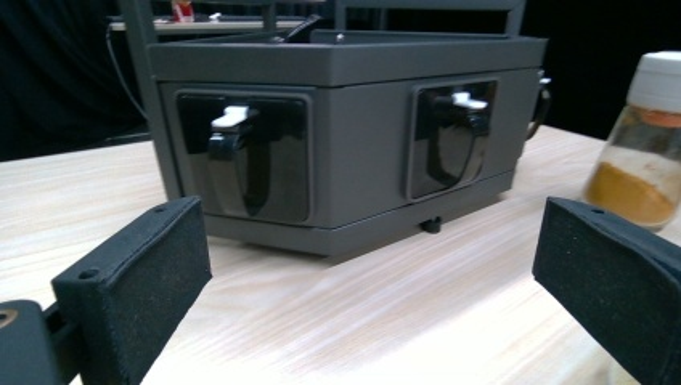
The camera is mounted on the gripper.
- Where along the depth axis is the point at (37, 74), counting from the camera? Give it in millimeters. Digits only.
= 1637
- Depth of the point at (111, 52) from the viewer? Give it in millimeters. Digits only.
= 1710
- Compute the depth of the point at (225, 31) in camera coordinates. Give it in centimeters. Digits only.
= 157.3
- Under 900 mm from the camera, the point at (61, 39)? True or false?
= False
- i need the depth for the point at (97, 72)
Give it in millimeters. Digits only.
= 1725
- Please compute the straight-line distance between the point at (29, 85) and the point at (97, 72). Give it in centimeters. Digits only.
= 28.1
